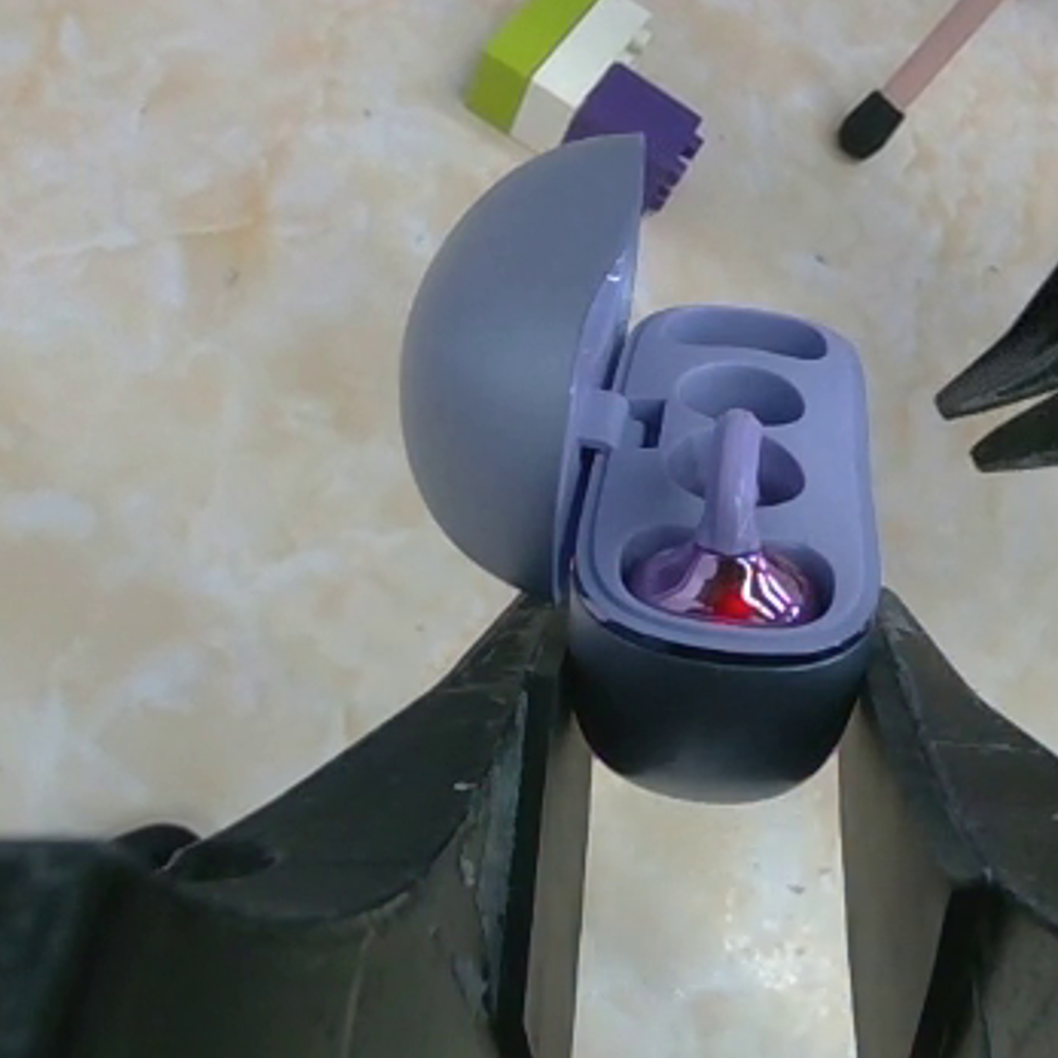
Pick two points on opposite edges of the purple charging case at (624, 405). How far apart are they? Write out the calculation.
Real size ≈ 5.7 cm
Edges: (482, 199), (844, 723)
Apparent size = √((844 - 482)² + (723 - 199)²) = 637 px
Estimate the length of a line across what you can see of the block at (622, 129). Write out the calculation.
Real size ≈ 4.3 cm
Edges: (582, 103), (684, 171)
Apparent size = √((684 - 582)² + (171 - 103)²) = 123 px
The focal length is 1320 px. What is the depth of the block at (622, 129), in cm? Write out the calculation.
Depth = focal length · real size / apparent size = 1320 · 4.3 / 123 = 46.1 cm
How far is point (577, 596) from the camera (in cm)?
10.9
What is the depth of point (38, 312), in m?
0.391
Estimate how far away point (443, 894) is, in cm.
6.5
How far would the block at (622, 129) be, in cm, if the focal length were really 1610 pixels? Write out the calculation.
Depth = focal length · real size / apparent size = 1610 · 4.3 / 123 = 56.3 cm
